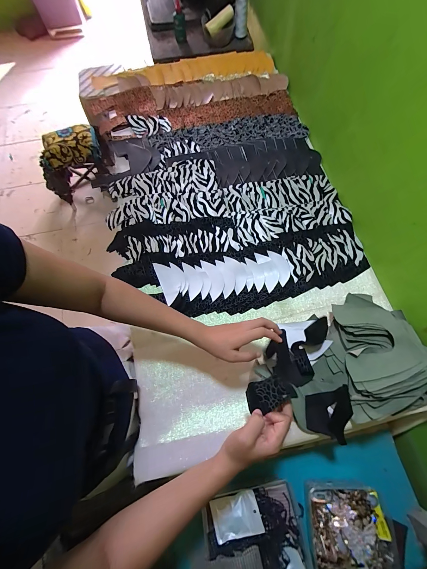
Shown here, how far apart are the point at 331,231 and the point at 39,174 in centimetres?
205.4

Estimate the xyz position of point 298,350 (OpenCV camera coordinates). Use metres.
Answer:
(0.184, 0.143, 0.519)

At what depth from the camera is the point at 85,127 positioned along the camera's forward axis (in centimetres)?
136.4

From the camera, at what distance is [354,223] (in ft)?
2.078

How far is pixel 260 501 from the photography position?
0.504 metres

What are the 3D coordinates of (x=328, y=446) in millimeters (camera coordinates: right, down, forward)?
(279, 393, 582)

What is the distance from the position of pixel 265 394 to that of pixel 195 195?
1.743 feet

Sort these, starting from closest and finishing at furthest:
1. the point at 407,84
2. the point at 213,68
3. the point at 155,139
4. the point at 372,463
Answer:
the point at 407,84
the point at 372,463
the point at 155,139
the point at 213,68

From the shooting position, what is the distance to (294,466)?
57.1 centimetres

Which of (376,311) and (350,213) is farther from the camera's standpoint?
(350,213)

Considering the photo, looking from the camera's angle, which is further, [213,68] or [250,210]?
[213,68]

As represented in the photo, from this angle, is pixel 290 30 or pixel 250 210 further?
pixel 290 30

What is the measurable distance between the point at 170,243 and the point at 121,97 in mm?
603

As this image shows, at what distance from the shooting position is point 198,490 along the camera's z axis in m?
0.316

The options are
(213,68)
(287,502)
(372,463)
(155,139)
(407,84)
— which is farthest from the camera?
(213,68)

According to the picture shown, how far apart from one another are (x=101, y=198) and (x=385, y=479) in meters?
1.907

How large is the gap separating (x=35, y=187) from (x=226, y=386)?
6.681 feet

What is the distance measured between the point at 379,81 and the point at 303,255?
1.190 ft

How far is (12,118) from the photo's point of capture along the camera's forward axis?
2.008m

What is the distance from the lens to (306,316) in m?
0.564

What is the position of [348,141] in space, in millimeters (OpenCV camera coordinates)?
(327, -345, 578)

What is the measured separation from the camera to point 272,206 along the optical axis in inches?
25.74

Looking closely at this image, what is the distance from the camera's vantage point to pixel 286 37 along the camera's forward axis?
807 millimetres
